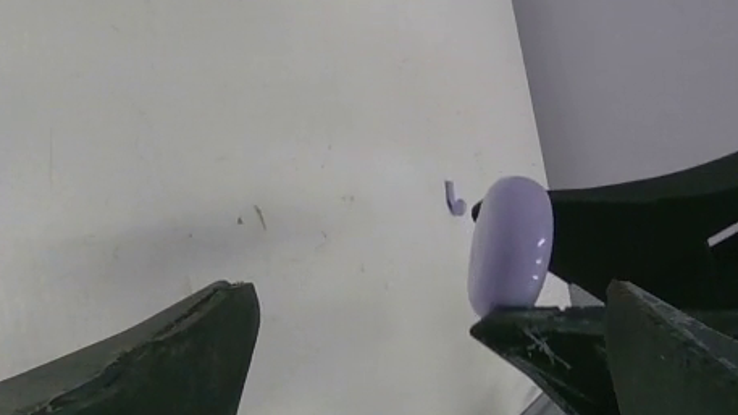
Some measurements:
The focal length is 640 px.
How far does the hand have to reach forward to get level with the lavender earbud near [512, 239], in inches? It's 1.5 in.
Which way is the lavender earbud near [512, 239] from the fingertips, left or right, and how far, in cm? 2.6 cm to the right to line up with the lavender earbud near [512, 239].
